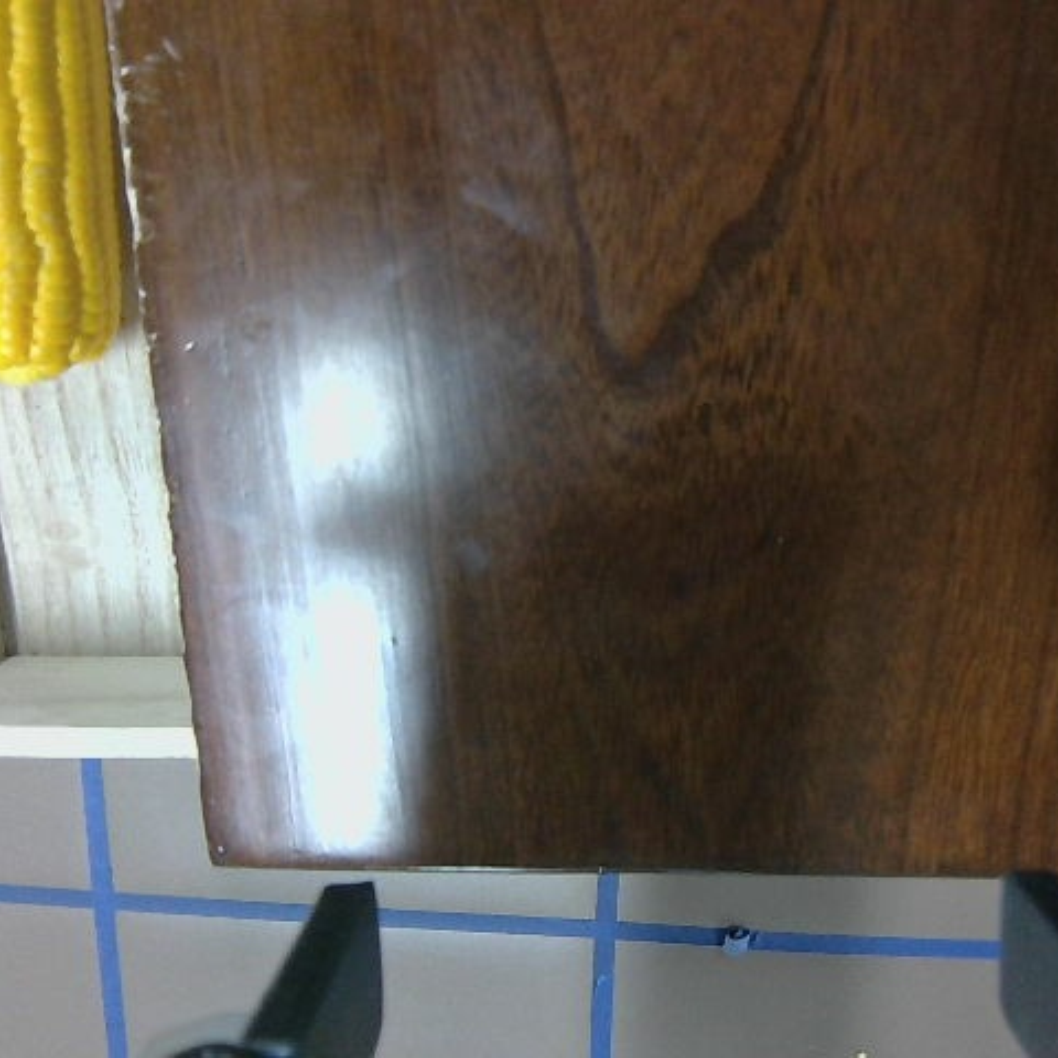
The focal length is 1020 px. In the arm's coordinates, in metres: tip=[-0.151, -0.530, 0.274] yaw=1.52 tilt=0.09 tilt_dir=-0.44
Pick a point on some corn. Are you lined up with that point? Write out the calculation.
Corn: pixel (3, 109)
Where the gripper would land: (671, 732)
Error right in the image ≈ -0.189 m
Error up in the image ≈ 0.154 m
Image right, in the arm's axes = (cos(yaw), sin(yaw)) = (cos(1.52), sin(1.52)) = (0.051, 0.999)
Image up, in the arm's axes = (-sin(yaw), cos(yaw)) = (-0.999, 0.051)
Move = error right · image right + error up · image up = -0.189 · (0.051, 0.999) + 0.154 · (-0.999, 0.051) = (-0.163, -0.181) m
New position = tip + move = (-0.151, -0.530) + (-0.163, -0.181) = (-0.314, -0.711) m
Distance to move = √((-0.163)² + (-0.181)²) = 0.244 m
Lined up (within 0.02 m)? 0.244 ≥ 0.02, so no
